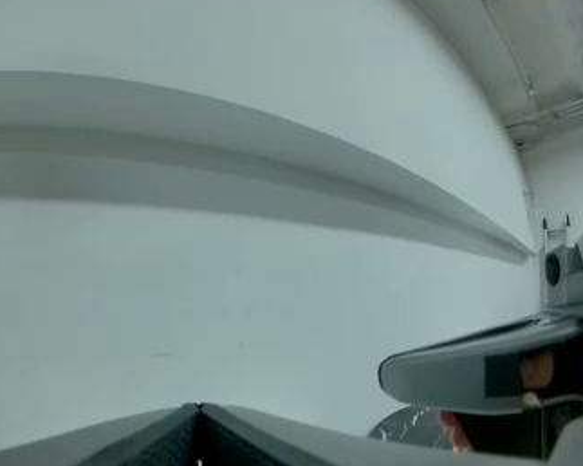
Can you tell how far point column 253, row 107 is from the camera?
44.1 cm
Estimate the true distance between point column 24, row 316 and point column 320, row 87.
70.0 cm
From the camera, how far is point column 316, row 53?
59.7 cm
